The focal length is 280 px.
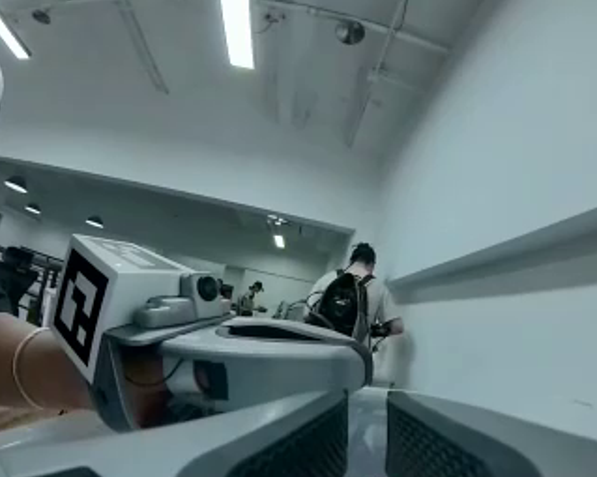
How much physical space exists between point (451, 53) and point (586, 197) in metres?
1.722

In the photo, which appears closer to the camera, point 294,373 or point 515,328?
point 294,373

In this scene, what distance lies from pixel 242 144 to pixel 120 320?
11.105ft

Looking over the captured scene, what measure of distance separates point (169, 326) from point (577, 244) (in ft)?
3.339

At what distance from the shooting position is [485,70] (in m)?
1.122

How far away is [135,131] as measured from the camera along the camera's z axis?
3320mm

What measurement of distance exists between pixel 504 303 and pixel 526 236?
343 mm

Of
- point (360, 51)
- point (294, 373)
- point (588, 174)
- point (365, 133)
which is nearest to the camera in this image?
point (294, 373)

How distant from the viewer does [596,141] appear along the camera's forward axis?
0.456 metres

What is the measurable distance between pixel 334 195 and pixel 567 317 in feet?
8.918

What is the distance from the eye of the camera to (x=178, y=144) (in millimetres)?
3286

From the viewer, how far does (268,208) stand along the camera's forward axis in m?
3.144

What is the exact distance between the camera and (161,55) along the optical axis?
111.16 inches

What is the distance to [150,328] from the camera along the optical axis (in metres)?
0.140

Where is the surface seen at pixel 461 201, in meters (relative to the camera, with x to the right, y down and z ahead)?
(0.760, -0.189, 1.182)

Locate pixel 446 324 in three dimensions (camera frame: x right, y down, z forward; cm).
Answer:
(77.4, 46.3, 131.8)

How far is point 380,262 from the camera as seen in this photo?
2.409 meters

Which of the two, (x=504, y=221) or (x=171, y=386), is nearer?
(x=171, y=386)

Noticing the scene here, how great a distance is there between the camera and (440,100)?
5.562 ft

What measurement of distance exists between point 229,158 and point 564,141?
315.3cm

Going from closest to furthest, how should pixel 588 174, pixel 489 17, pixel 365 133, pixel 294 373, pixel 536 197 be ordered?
pixel 294 373
pixel 588 174
pixel 536 197
pixel 489 17
pixel 365 133

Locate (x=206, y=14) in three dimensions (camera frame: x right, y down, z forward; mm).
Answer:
(-912, -1999, 2221)

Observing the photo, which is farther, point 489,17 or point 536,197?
point 489,17
